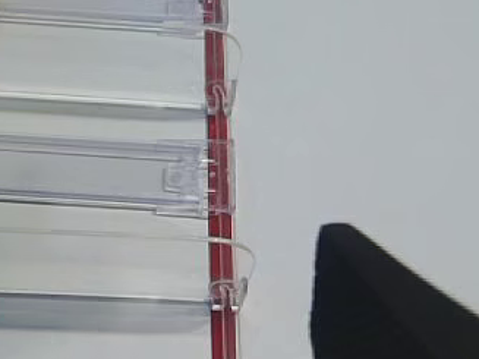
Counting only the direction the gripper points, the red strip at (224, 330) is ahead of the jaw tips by 0.137 metres.
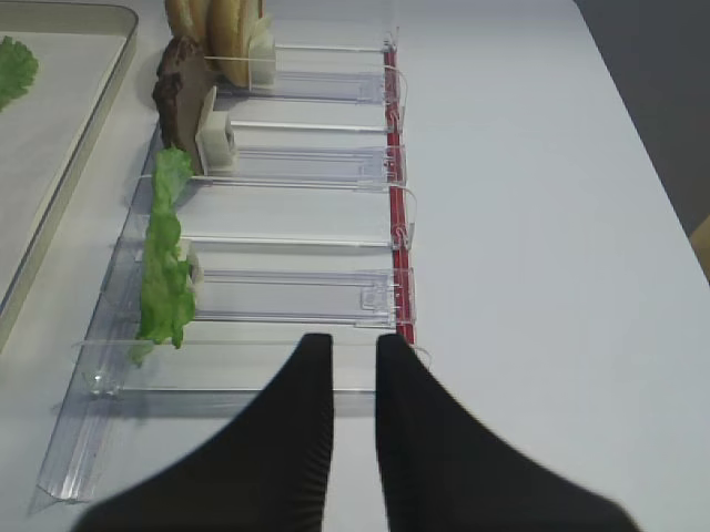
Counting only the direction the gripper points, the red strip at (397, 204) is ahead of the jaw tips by 0.269 metres.
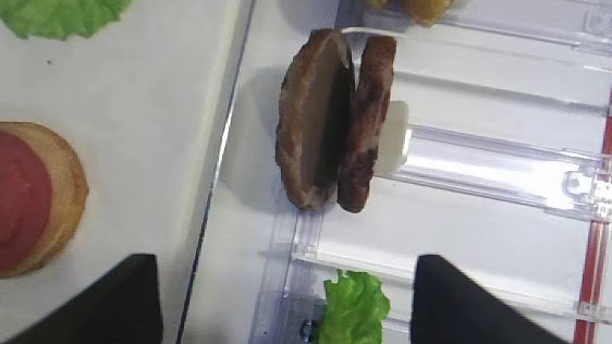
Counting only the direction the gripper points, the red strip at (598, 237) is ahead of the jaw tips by 0.167 metres.
